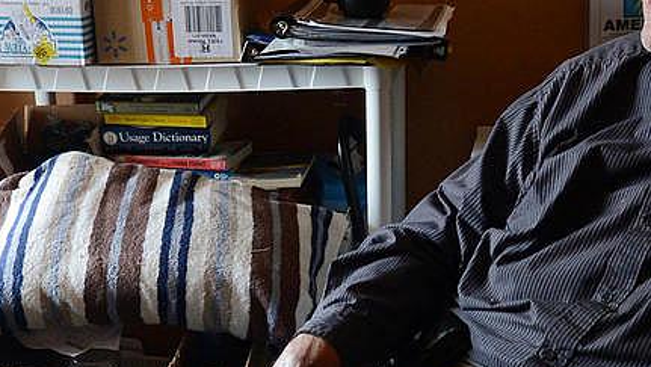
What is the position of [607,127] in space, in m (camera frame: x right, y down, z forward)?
(0.36, -0.07, 1.54)

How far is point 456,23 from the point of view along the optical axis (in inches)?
94.5

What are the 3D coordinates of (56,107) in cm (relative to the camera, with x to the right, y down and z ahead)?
(-52, -15, 231)

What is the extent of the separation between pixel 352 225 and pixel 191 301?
0.40 m

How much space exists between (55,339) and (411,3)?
0.97 metres

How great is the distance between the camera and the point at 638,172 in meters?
1.47

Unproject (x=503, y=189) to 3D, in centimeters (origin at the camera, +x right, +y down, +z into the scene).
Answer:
(24, 1, 163)

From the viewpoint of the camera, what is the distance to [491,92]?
242cm

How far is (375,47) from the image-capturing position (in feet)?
6.44

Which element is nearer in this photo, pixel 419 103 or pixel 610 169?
pixel 610 169

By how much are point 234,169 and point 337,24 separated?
0.36 m

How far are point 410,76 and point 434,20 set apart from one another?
37 centimetres

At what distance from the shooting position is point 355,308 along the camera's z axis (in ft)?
4.97

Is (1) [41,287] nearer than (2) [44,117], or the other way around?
(1) [41,287]

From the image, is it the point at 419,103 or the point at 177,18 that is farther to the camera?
the point at 419,103

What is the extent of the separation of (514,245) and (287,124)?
1.05 meters

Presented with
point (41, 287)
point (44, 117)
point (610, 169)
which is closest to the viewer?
point (610, 169)

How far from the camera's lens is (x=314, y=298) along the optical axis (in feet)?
6.27

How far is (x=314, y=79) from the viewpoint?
2016 mm

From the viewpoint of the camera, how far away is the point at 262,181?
2.15 metres

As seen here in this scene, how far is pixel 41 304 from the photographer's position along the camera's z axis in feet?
6.16

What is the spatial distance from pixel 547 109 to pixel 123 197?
739 mm

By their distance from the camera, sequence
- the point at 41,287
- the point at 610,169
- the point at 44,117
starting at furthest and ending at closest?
the point at 44,117
the point at 41,287
the point at 610,169
